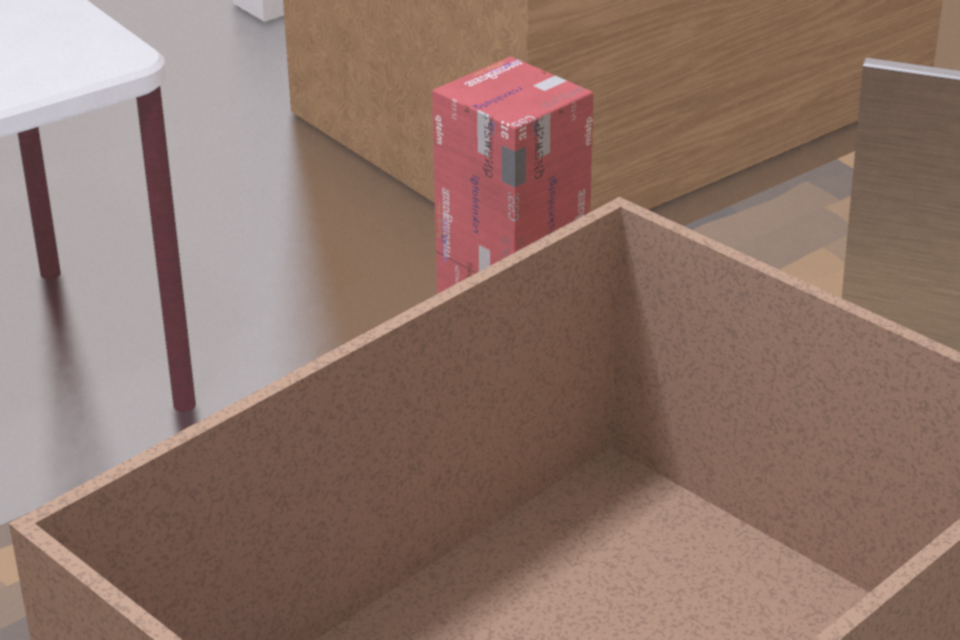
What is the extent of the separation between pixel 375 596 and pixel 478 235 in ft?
0.76

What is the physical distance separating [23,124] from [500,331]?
1.09 m

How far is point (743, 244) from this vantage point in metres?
1.33

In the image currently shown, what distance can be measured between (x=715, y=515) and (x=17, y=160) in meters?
1.96

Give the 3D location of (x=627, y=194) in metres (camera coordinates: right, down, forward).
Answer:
(0.207, -0.176, 2.627)

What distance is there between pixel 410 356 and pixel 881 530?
0.27 m

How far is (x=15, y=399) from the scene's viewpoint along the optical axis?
90.49 inches

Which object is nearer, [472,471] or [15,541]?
[15,541]

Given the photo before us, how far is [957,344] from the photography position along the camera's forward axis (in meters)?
1.18

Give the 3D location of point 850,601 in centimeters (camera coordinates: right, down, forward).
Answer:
(20.1, 15.2, 101.1)

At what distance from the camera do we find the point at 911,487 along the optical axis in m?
0.96

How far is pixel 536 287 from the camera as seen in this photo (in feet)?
3.31

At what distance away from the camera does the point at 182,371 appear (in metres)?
2.24

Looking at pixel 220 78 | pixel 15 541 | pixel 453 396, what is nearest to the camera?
pixel 15 541

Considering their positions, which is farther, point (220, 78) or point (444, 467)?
point (220, 78)

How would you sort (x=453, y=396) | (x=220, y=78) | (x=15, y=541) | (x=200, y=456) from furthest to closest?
(x=220, y=78)
(x=453, y=396)
(x=200, y=456)
(x=15, y=541)

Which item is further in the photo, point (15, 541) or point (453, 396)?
point (453, 396)

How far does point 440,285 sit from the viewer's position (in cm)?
116.4

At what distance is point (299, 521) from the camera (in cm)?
94.1

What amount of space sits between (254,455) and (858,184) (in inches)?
16.95

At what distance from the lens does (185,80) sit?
9.979 feet

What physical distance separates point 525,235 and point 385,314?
1.36m

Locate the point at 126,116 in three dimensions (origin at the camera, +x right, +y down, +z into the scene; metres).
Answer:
(-0.555, -0.320, 2.935)
